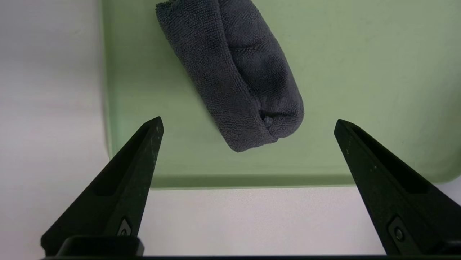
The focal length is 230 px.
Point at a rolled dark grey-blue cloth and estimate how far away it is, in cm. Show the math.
Position in the image: (233, 72)
Opposite edges: (194, 86), (276, 39)
Apparent size = sqrt((276 - 194)^2 + (86 - 39)^2) = 95 px
True size: about 6.2 cm
Distance from the camera = focal length * true size / apparent size = 230 * 6.2 / 95 = 15.0 cm
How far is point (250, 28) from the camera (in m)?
0.14
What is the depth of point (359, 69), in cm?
21.5
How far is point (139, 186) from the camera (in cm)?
9.1
